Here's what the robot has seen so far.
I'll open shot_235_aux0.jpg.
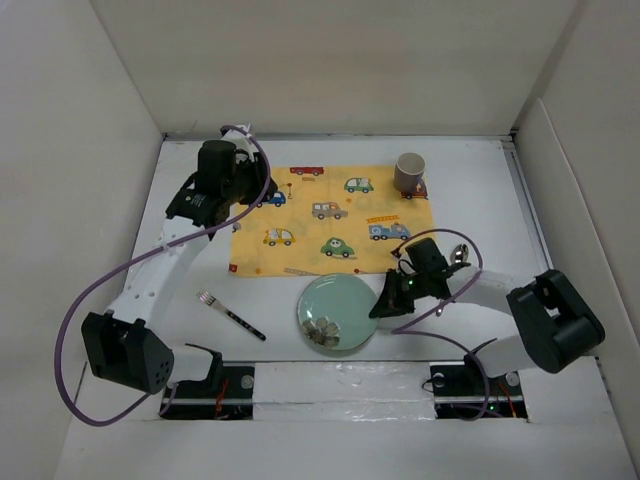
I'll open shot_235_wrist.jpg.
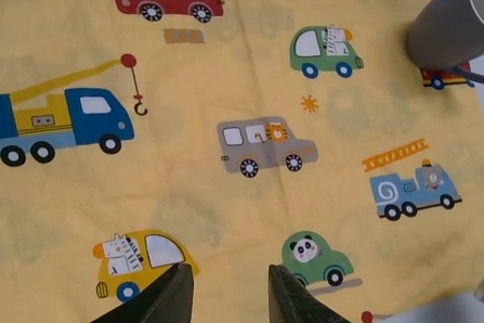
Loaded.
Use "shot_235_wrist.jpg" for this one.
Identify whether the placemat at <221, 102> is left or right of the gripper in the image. left
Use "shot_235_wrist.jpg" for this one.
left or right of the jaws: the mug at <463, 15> right
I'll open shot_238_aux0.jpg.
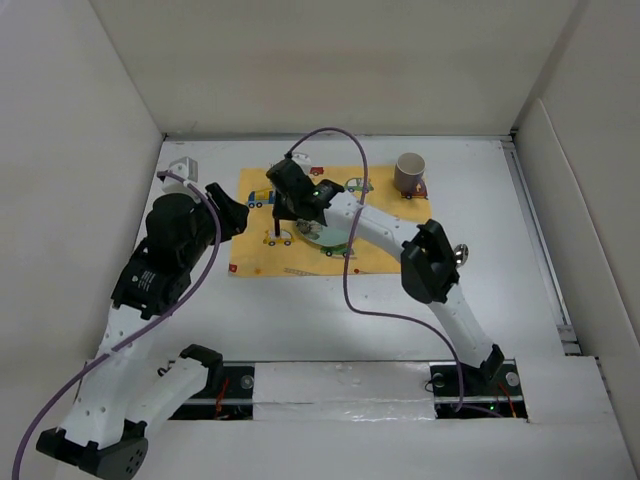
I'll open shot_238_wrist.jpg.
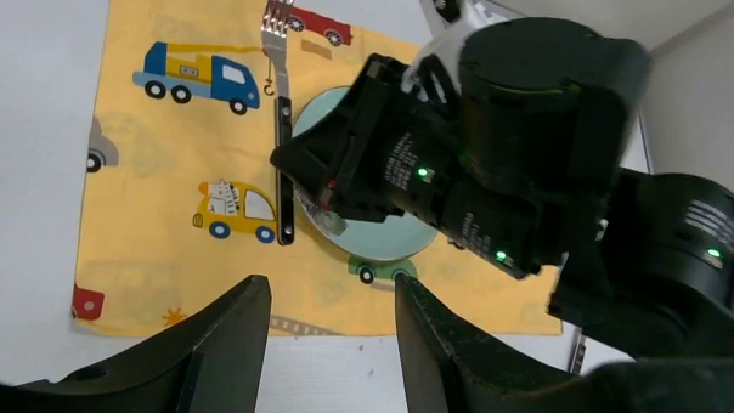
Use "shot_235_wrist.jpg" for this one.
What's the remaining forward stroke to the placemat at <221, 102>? 266 mm
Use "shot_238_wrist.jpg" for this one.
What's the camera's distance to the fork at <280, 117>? 488 mm
